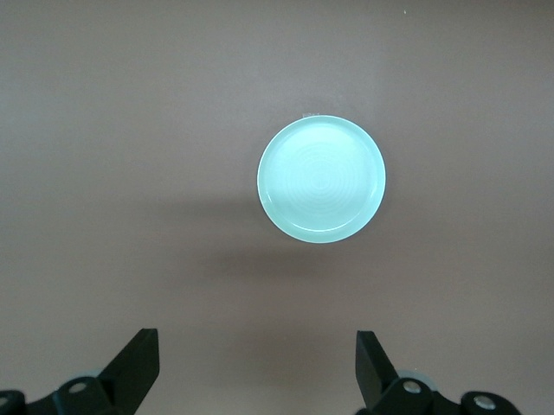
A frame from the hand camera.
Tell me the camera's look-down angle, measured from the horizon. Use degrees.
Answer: 79
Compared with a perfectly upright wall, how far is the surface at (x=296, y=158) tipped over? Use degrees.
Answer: 89
